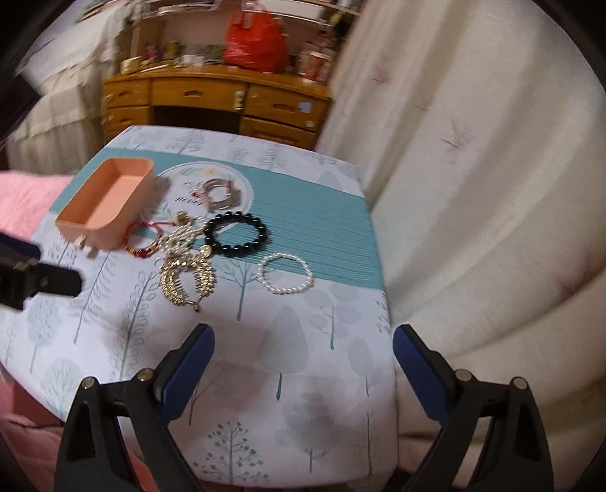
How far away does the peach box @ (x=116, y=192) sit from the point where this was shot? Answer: 12.1 inches.
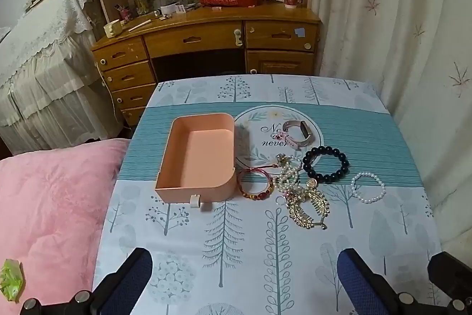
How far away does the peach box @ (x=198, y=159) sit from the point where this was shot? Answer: 16.7 inches.
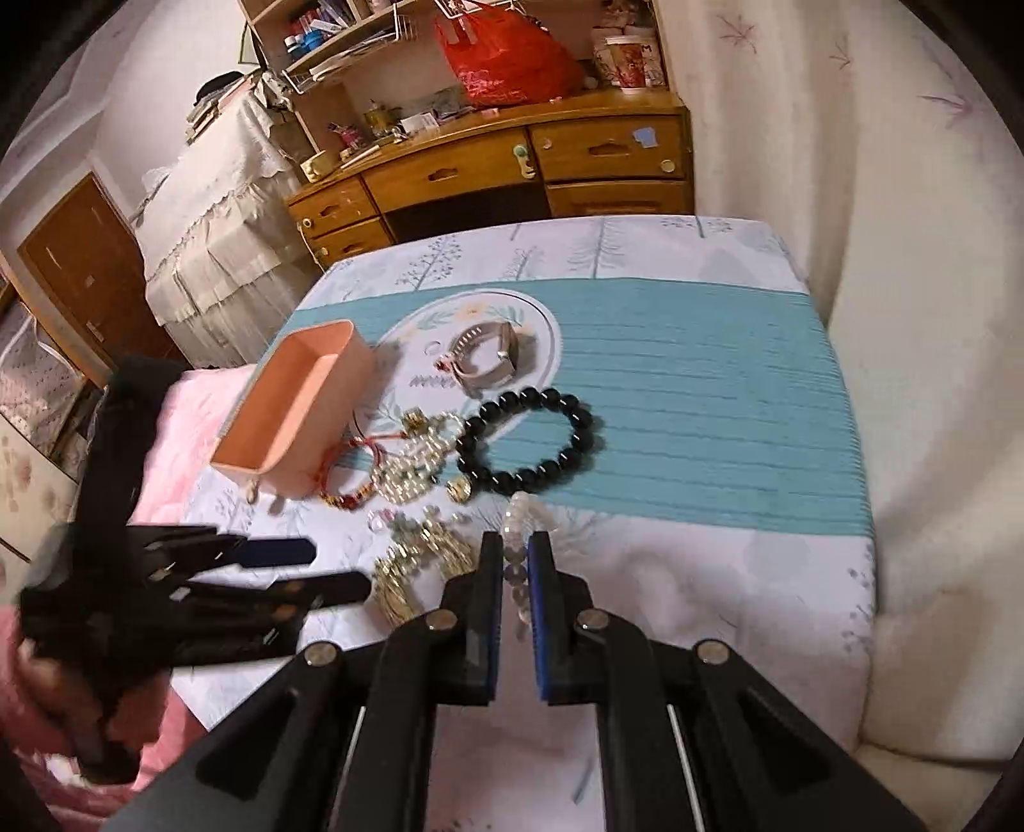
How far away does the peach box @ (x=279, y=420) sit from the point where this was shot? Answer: 14.6 inches.
